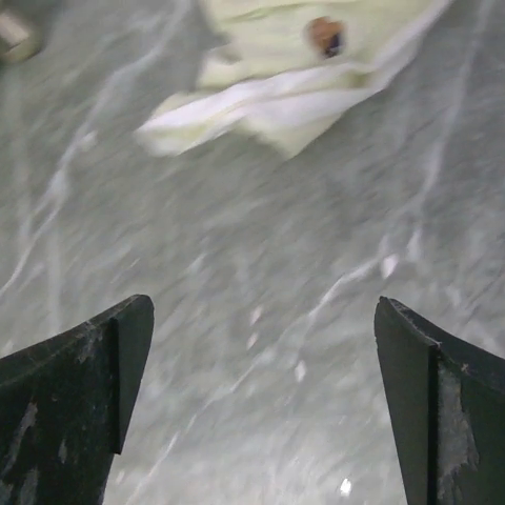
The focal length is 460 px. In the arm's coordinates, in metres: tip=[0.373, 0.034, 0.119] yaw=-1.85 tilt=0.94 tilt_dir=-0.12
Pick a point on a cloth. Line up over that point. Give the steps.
Cloth: pixel (318, 53)
Going straight down, the gripper lands at: (314, 295)
Offset right in the picture ≈ 0.005 m
Offset up in the picture ≈ 0.128 m
Picture right, in the arm's axes = (cos(yaw), sin(yaw)) = (cos(-1.85), sin(-1.85)) = (-0.276, -0.961)
Picture up, in the arm's axes = (-sin(yaw), cos(yaw)) = (0.961, -0.276)
Move = offset right × picture right + offset up × picture up = 0.005 × (-0.276, -0.961) + 0.128 × (0.961, -0.276) = (0.122, -0.040) m
New position = tip + move = (0.373, 0.034) + (0.122, -0.040) = (0.495, -0.006) m
Distance to move = √(0.122² + (-0.040)²) = 0.128 m
Already lined up (within 0.02 m)? 0.128 ≥ 0.02, so no
